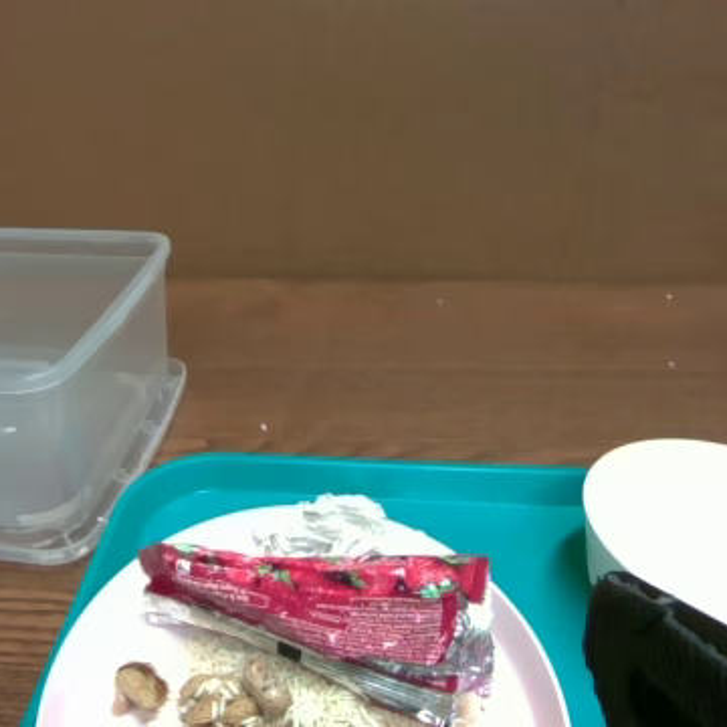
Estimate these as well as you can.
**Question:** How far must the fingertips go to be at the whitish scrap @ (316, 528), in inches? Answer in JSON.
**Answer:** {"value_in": 7.6}

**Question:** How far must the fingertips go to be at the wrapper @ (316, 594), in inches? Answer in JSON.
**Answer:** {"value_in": 6.1}

